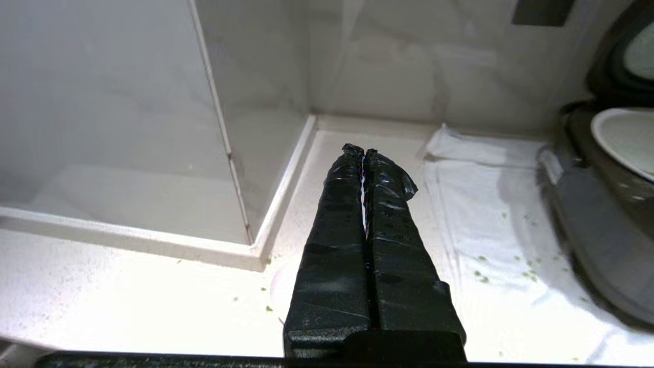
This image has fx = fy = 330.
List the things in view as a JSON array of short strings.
["black-taped gripper fingers", "pale countertop", "glossy wall panels", "white cloth", "small green bits", "dark appliance with open lid", "dark rectangle on the wall"]
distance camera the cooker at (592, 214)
45.9 cm
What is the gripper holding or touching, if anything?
Nothing that can be seen.
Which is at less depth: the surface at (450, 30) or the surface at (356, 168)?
the surface at (356, 168)
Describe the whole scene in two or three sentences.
A gripper with two fingers wrapped in black tape reaches over a pale countertop backed by glossy, marble-look walls. On the right, a dark appliance with its lid open stands by a white cloth. Small green bits are scattered over the cloth and the counter.
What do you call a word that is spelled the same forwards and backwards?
It is called a palindrome.
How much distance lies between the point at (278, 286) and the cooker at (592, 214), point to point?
45.6 cm
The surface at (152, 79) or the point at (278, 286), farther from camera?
the point at (278, 286)
